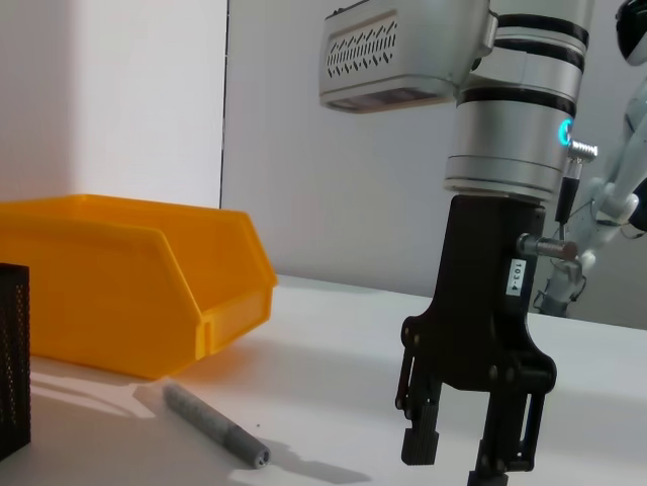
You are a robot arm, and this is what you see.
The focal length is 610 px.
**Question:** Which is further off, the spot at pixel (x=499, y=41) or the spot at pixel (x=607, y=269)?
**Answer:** The spot at pixel (x=607, y=269) sits farther back.

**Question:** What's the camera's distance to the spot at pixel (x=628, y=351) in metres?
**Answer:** The camera is 0.616 m from the spot at pixel (x=628, y=351).

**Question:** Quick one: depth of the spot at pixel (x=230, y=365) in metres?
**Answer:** Maybe 0.517 m.

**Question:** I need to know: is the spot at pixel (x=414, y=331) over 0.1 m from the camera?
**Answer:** yes

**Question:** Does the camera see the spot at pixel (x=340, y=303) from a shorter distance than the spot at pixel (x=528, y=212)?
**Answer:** no

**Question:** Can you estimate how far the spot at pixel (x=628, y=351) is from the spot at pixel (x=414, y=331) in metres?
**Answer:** Close to 0.398 m.

